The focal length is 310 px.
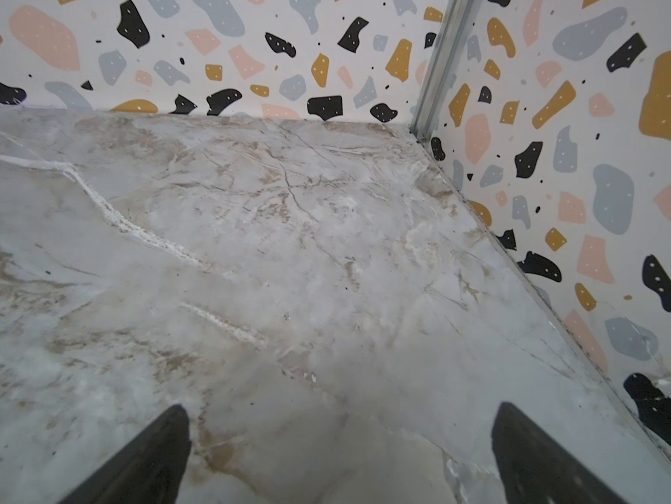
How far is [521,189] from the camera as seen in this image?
37.2 centimetres

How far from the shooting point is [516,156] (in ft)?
1.23

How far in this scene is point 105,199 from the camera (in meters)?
0.28

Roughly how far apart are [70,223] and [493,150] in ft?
1.53

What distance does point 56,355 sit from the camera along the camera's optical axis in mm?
192

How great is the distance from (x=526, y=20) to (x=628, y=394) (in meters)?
0.38

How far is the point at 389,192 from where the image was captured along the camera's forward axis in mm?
357

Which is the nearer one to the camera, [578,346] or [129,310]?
[129,310]

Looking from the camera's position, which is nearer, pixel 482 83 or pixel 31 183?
pixel 31 183

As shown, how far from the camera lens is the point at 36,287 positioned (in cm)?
21.8

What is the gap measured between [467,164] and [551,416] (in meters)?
0.34

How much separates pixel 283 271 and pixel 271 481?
134 mm

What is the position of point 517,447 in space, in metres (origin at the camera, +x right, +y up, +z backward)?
(0.048, -0.048, -0.082)

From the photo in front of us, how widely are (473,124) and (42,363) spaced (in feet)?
1.65

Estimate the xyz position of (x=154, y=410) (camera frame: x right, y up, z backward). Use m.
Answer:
(-0.102, -0.084, -0.181)

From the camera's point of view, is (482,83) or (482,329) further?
(482,83)

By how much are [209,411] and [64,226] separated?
7.63 inches

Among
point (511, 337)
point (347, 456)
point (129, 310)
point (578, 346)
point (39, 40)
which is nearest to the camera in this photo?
point (347, 456)

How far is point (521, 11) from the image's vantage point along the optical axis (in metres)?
0.35

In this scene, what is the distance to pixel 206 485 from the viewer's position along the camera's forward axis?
0.16 m

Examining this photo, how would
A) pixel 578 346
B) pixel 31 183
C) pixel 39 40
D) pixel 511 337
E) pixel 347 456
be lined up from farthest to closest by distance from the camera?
pixel 39 40, pixel 578 346, pixel 31 183, pixel 511 337, pixel 347 456

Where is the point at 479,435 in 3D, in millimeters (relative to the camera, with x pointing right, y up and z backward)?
(91, -108, -198)

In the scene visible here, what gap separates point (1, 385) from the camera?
0.18m
